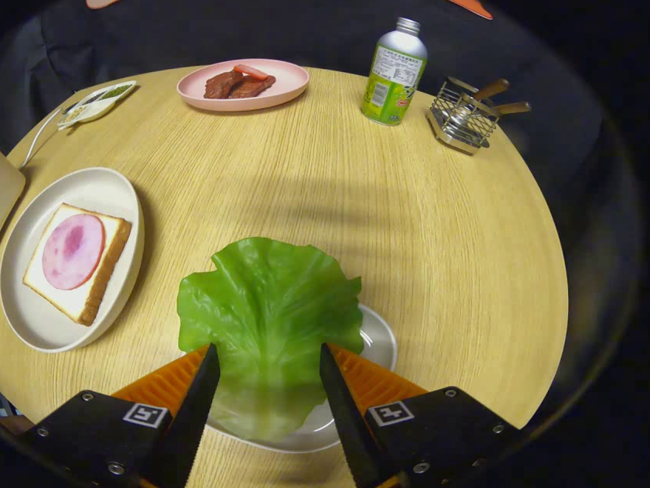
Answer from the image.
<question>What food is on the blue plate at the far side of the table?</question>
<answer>The plate is pink; it holds brown meat.</answer>
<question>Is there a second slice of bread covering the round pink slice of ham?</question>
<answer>No, the ham is uncovered.</answer>
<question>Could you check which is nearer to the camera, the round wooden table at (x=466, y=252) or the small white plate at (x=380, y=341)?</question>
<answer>Should be the small white plate.</answer>
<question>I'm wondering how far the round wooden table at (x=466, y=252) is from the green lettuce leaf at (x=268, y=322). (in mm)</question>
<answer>Around 206 mm.</answer>
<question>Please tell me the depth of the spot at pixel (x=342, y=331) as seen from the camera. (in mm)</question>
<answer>Estimated at 149 mm.</answer>
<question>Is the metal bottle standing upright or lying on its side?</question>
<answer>Standing upright</answer>
